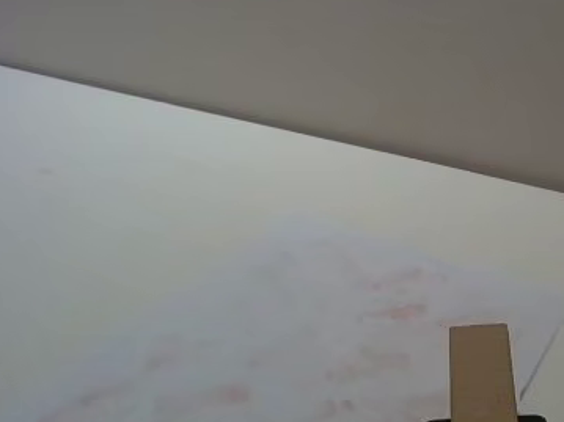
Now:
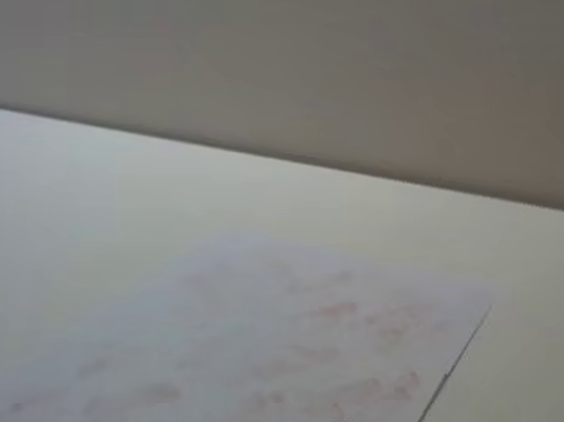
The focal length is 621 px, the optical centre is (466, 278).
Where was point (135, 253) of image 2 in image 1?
[198, 240]
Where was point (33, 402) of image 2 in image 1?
[102, 397]
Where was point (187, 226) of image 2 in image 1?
[249, 213]
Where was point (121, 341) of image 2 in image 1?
[187, 335]
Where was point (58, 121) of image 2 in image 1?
[116, 96]
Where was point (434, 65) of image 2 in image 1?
[510, 52]
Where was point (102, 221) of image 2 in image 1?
[163, 205]
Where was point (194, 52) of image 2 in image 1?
[256, 30]
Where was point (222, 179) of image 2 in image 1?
[282, 163]
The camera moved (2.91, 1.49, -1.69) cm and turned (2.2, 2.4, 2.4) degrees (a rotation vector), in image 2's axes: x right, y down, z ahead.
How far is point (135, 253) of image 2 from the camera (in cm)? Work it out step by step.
Same point in image 1: (198, 240)
Lens distortion: small
Corrected for the turn = (198, 240) rotated by (-2.2, -2.4, -2.4) degrees = (166, 275)
Shift in x = 166 - 135 = 31 px
Pixels from centre = 166 - 466 = -300 px
Depth = (focal length · move right - pixels from centre · move ahead) / shift = (621 · 2.91 - (-300) · (-1.69)) / 31 = (1807.11 - 507) / 31 = 1300.11 / 31 = 41.9 cm
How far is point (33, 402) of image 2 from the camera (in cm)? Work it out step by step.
Same point in image 1: (102, 397)
Lens distortion: small
Corrected for the turn = (102, 397) rotated by (-2.2, -2.4, -2.4) degrees = (69, 442)
Shift in y = 442 - 402 = 40 px
Pixels from centre = 442 - 278 = 164 px
Depth = (focal length · move down - pixels from centre · move ahead) / shift = (621 · 1.49 - 164 · (-1.69)) / 40 = (925.29 - (-277.16)) / 40 = 1202.45 / 40 = 30.1 cm
